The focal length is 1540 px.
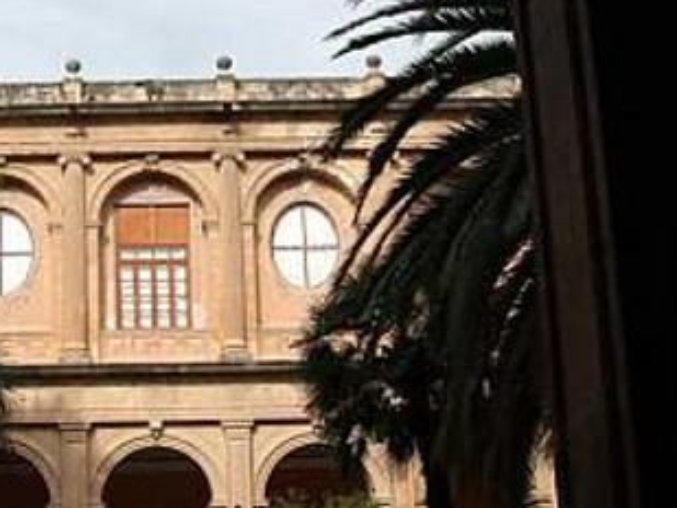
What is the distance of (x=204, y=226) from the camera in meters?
30.4

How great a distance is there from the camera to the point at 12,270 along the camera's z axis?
29747 millimetres

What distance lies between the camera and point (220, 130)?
30.6 meters

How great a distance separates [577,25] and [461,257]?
218 inches

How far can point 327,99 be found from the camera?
101ft

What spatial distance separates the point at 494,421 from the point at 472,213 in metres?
1.44

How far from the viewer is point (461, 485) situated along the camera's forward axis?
12500 millimetres

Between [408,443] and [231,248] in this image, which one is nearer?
[408,443]

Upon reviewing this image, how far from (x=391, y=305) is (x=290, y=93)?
62.3 feet

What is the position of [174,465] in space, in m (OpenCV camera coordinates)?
(-3.32, 4.28, 31.10)

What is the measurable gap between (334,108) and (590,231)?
1049 inches

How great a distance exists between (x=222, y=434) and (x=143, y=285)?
11.4ft

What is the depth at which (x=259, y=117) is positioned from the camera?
30705 millimetres

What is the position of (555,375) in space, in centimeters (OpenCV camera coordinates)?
(66, 37, 483)

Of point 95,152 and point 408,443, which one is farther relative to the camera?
point 95,152

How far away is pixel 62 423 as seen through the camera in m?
28.5

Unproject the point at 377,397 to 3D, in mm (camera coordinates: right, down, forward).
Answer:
(410, 1534, 16715)

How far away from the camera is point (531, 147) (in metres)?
5.15

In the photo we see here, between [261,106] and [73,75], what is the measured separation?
3.84 m

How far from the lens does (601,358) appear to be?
4317 mm
